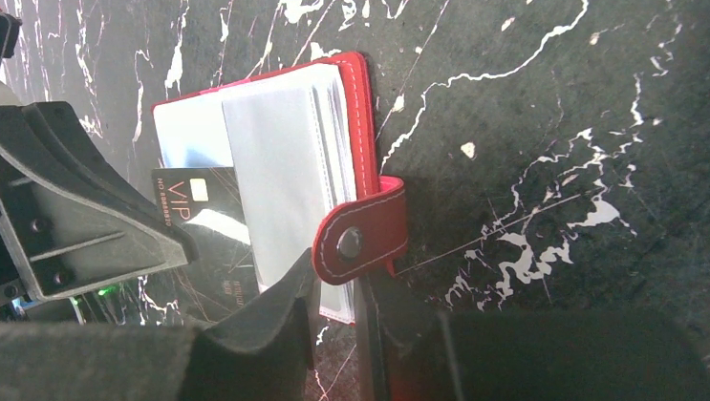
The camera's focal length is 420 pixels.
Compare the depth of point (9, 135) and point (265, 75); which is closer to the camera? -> It's point (265, 75).
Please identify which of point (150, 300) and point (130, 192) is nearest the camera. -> Going with point (130, 192).
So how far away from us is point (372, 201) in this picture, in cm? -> Estimated at 12.2 centimeters.
